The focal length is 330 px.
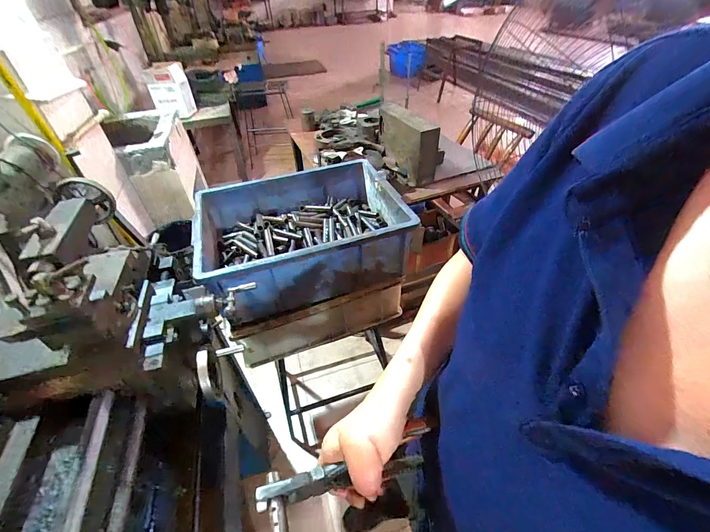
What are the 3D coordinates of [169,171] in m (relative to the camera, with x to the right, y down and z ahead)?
(-0.977, -0.497, 1.726)

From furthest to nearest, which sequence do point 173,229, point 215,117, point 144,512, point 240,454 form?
point 215,117
point 173,229
point 240,454
point 144,512

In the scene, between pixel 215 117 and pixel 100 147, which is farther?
pixel 215 117

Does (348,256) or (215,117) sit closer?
(348,256)

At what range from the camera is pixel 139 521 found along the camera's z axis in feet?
1.637

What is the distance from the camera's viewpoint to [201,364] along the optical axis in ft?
1.816

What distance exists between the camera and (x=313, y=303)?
2.619 feet

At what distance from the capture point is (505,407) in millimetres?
230

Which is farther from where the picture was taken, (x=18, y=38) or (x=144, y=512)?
(x=18, y=38)

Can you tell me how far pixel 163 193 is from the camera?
5.961 feet

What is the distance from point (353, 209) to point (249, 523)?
1.104 meters

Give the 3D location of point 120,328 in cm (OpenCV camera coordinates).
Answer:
(-34.7, 9.2, 48.6)

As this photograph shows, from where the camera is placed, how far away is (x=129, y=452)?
1.505ft

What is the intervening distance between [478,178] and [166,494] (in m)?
1.341

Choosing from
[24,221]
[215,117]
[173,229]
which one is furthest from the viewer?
[215,117]

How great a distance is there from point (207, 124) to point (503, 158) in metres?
1.945

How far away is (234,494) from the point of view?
1.144 m

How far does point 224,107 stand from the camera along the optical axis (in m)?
2.416

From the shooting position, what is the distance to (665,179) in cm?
15.2

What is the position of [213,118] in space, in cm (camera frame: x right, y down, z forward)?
(-102.1, -106.4, 236.7)

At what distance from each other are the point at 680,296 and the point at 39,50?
174.7 cm

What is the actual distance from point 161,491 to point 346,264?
1.720 ft

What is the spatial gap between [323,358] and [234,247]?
0.923 metres
